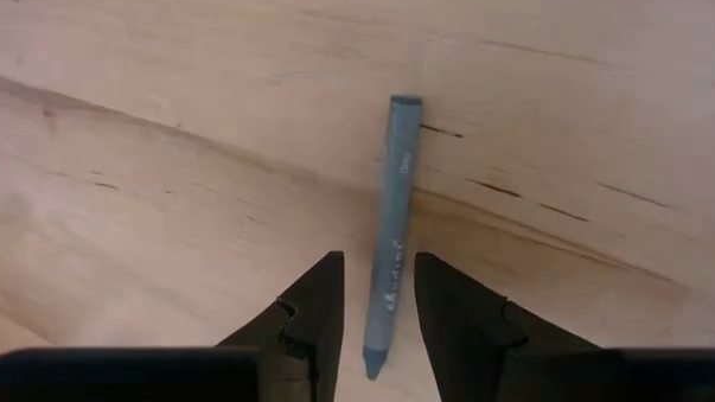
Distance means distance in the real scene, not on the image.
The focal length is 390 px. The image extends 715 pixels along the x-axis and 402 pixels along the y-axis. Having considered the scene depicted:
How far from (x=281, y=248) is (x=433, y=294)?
0.054 m

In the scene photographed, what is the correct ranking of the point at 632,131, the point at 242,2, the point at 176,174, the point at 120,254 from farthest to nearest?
the point at 120,254
the point at 176,174
the point at 242,2
the point at 632,131

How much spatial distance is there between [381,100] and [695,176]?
6.9 cm

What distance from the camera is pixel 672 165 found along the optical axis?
80mm

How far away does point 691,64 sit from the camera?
7.4 centimetres

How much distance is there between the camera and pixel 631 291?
90mm

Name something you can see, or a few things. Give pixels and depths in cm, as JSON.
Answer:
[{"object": "grey-green crayon", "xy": [391, 233], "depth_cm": 10.5}]

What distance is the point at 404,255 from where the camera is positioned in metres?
0.108

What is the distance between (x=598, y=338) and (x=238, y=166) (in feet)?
0.359

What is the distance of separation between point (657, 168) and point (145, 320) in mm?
183

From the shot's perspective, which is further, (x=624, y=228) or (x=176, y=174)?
(x=176, y=174)

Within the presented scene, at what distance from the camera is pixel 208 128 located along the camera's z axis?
0.119m

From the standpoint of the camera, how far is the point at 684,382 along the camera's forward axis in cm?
3.7

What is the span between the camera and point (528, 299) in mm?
99

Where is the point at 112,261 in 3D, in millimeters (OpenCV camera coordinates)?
(-103, 25, 157)

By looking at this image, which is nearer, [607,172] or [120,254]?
[607,172]

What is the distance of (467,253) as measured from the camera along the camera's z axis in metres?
0.102

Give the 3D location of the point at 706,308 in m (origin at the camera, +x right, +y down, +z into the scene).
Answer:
(0.077, 0.024, 0.086)
